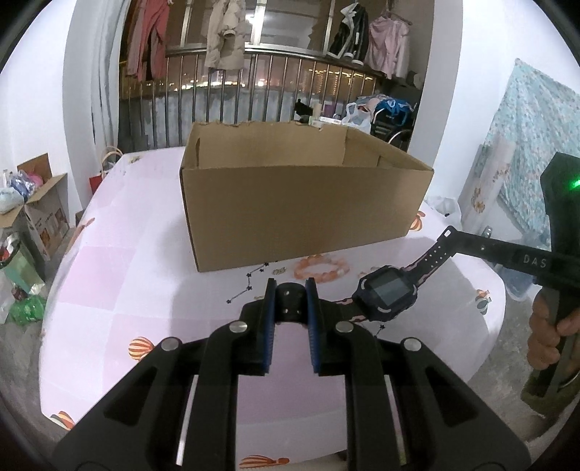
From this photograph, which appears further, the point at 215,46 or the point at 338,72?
the point at 338,72

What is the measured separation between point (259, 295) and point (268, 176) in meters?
0.116

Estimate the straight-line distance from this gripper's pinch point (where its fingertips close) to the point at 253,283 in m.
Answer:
0.106

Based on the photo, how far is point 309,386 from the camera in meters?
0.145

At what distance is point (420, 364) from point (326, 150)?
1.438 ft

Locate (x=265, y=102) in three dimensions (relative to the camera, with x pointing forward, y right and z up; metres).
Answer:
(2.104, -0.267, 1.372)

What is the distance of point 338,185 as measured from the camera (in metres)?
0.214

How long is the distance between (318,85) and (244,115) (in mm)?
877

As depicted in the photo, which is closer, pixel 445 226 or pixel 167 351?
pixel 167 351

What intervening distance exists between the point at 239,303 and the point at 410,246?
0.873 ft

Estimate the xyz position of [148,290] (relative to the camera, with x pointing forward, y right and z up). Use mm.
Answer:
(195, -151, -64)

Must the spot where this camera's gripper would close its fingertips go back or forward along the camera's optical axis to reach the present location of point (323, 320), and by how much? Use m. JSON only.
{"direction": "back", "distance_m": 0.046}

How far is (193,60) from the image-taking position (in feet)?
5.252

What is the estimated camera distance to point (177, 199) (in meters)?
0.343

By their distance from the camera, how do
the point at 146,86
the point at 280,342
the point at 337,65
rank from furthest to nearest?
the point at 337,65
the point at 146,86
the point at 280,342

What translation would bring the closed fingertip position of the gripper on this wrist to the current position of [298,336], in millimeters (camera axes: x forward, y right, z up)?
(53, 7, -61)

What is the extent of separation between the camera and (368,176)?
0.719 feet

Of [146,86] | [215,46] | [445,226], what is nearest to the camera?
[445,226]

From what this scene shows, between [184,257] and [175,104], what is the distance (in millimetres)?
2398

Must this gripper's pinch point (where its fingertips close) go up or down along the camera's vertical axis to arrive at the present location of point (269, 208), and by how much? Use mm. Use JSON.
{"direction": "up", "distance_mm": 55}

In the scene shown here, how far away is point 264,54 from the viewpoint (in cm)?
175.6

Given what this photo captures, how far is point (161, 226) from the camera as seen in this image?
281 mm

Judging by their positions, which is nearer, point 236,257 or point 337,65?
point 236,257

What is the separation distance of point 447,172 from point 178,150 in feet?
5.190

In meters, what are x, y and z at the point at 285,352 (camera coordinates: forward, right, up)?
(0.169, -0.004, -0.105)

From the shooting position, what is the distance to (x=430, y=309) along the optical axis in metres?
0.216

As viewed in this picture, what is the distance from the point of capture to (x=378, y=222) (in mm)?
277
